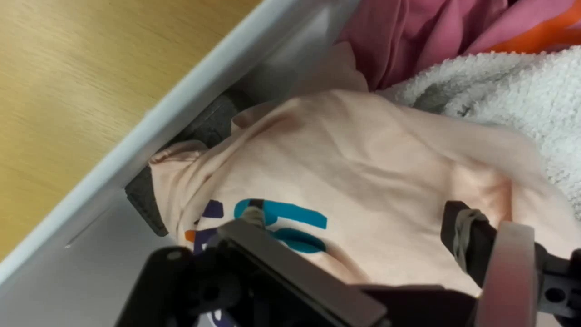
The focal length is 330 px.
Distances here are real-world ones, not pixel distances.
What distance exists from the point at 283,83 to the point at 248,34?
6.45 inches

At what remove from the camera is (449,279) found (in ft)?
0.566

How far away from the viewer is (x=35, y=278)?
0.666ft

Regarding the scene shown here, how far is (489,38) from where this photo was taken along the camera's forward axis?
0.174m

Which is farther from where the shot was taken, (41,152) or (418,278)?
(41,152)

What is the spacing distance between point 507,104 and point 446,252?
7.6 cm

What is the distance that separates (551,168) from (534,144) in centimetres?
1.8

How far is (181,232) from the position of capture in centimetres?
20.7

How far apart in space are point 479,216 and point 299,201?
0.080 m

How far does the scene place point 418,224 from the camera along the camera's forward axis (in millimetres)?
161

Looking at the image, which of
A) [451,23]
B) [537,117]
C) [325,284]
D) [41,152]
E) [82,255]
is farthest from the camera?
[41,152]

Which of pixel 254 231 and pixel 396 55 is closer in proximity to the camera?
pixel 254 231

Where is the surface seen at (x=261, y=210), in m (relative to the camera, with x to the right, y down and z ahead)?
(-0.013, 0.019, 0.140)

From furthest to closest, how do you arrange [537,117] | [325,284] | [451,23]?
[451,23] > [537,117] > [325,284]

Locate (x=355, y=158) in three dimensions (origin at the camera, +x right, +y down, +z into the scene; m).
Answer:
(0.030, -0.004, 0.159)

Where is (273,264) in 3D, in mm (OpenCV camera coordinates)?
(-5, 28, 93)

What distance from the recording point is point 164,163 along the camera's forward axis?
21.2cm

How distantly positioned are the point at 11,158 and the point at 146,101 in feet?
0.448

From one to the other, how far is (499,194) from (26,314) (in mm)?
260

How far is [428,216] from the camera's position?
0.526ft

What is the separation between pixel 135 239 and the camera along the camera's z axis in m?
0.268

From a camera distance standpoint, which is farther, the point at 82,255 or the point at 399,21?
the point at 82,255

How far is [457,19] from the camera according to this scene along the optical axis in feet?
0.573
